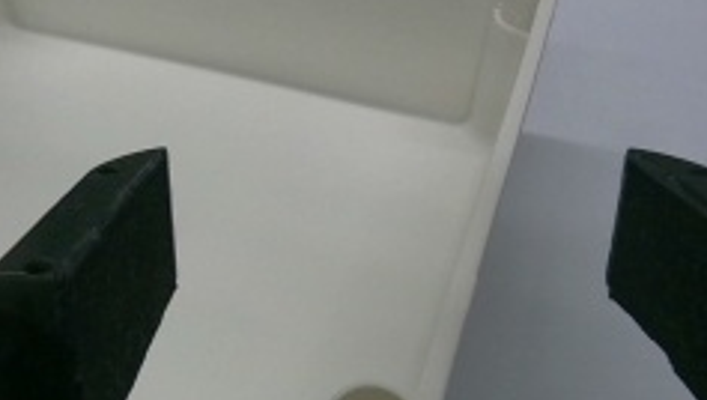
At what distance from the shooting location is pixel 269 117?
28.0cm

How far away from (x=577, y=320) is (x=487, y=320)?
28 millimetres

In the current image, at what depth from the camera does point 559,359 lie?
0.20 metres

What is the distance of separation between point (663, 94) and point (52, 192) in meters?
0.26

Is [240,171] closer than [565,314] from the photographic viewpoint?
No

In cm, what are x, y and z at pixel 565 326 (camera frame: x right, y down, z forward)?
(6.7, 4.0, 21.1)

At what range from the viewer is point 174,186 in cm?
25.4

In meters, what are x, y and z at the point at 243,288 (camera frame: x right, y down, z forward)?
(-0.038, 0.029, 0.222)

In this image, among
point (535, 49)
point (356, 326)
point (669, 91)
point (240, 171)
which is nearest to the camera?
point (535, 49)

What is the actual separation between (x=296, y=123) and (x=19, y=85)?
0.450ft

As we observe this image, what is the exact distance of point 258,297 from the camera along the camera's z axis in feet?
0.72

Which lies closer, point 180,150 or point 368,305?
point 368,305

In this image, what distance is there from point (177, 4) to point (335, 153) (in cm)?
10.4

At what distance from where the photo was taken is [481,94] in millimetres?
260

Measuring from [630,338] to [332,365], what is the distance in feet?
0.30

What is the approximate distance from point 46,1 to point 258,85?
0.12m

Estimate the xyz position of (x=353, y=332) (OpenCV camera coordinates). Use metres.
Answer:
(0.000, 0.042, 0.210)

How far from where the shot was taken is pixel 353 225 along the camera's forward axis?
0.784ft

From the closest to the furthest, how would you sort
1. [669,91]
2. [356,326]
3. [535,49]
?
[535,49] < [356,326] < [669,91]

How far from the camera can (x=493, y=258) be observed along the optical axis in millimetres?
229

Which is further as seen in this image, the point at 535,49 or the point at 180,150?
the point at 180,150

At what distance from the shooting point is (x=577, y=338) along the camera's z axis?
208 millimetres

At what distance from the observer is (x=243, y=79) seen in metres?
0.30
